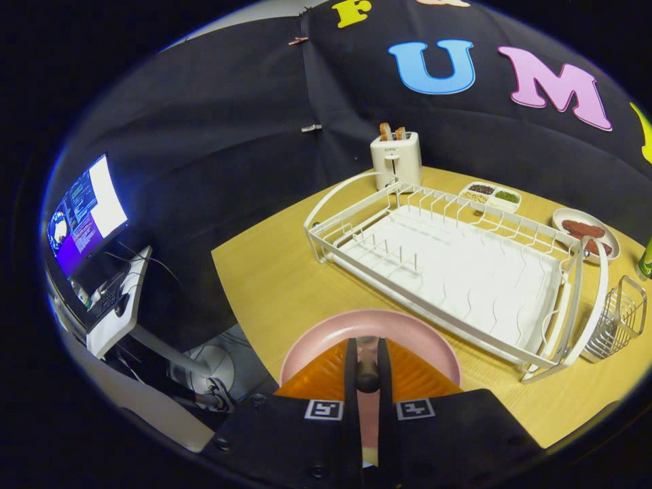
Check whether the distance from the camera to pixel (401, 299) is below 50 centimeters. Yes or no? Yes
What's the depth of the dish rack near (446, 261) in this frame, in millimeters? 307
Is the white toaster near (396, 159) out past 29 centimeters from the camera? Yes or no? Yes
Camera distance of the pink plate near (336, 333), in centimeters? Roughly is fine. 25
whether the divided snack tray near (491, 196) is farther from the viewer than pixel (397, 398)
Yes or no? Yes
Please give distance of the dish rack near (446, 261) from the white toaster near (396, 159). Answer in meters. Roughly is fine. 0.33
